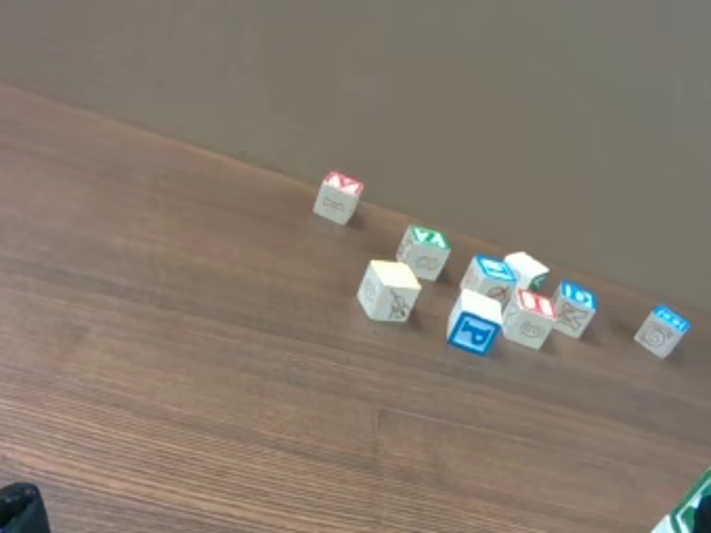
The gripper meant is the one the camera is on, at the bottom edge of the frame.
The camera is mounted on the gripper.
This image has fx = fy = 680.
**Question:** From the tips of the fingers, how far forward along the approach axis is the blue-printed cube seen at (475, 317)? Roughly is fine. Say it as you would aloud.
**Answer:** Three hundred thirty-nine millimetres

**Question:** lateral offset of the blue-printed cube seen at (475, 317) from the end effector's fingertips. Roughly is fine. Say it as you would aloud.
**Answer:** Sixty millimetres right

